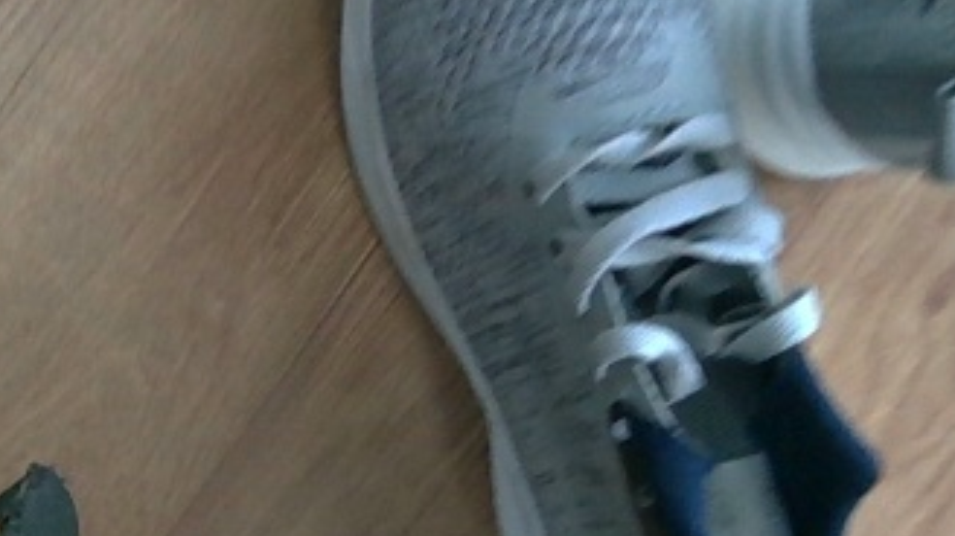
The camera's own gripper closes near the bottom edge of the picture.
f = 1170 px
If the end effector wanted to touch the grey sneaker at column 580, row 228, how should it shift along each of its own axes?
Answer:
0.9 inches right, 1.8 inches down, 5.5 inches forward
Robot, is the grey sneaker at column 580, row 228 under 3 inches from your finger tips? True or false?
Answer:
false
